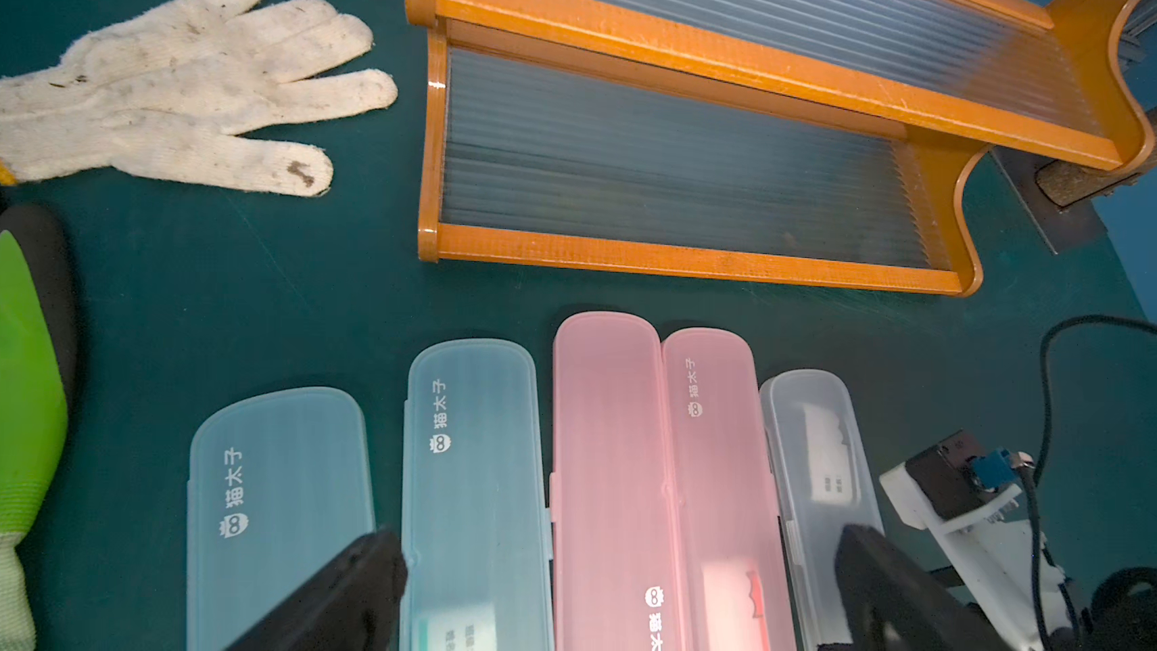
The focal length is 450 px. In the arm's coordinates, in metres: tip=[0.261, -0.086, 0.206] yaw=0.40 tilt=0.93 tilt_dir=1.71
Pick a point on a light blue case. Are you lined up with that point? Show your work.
Light blue case: at (477, 520)
Going straight down, the gripper lands at: (513, 506)
Gap right in the image ≈ -0.019 m
Gap up in the image ≈ -0.006 m
Image right, in the arm's axes = (cos(yaw), sin(yaw)) = (cos(0.40), sin(0.40)) = (0.921, 0.389)
Image up, in the arm's axes = (-sin(yaw), cos(yaw)) = (-0.389, 0.921)
Move = gap right × image right + gap up × image up = -0.019 × (0.921, 0.389) + (-0.006) × (-0.389, 0.921) = (-0.015, -0.013) m
New position = tip + move = (0.261, -0.086) + (-0.015, -0.013) = (0.246, -0.099) m
Length of the move = √((-0.015)² + (-0.013)²) = 0.01985 m
Lined up (within 0.02 m)? 0.01985 < 0.02, so yes
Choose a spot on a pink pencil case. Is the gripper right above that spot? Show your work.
Pink pencil case: at (671, 573)
Going straight down, the gripper lands at: (513, 506)
Gap right in the image ≈ 0.095 m
Gap up in the image ≈ -0.035 m
Image right, in the arm's axes = (cos(yaw), sin(yaw)) = (cos(0.40), sin(0.40)) = (0.921, 0.389)
Image up, in the arm's axes = (-sin(yaw), cos(yaw)) = (-0.389, 0.921)
Move = gap right × image right + gap up × image up = 0.095 × (0.921, 0.389) + (-0.035) × (-0.389, 0.921) = (0.101, 0.005) m
New position = tip + move = (0.261, -0.086) + (0.101, 0.005) = (0.362, -0.081) m
Length of the move = √(0.101² + 0.005²) = 0.101 m
Lined up (within 0.02 m)? 0.101 ≥ 0.02, so no
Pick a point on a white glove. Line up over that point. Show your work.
White glove: at (148, 99)
Going straight down, the gripper lands at: (513, 506)
Gap right in the image ≈ -0.231 m
Gap up in the image ≈ 0.205 m
Image right, in the arm's axes = (cos(yaw), sin(yaw)) = (cos(0.40), sin(0.40)) = (0.921, 0.389)
Image up, in the arm's axes = (-sin(yaw), cos(yaw)) = (-0.389, 0.921)
Move = gap right × image right + gap up × image up = -0.231 × (0.921, 0.389) + 0.205 × (-0.389, 0.921) = (-0.292, 0.099) m
New position = tip + move = (0.261, -0.086) + (-0.292, 0.099) = (-0.031, 0.013) m
Length of the move = √((-0.292)² + 0.099²) = 0.308 m
Lined up before moving (within 0.02 m)? 0.308 ≥ 0.02, so no
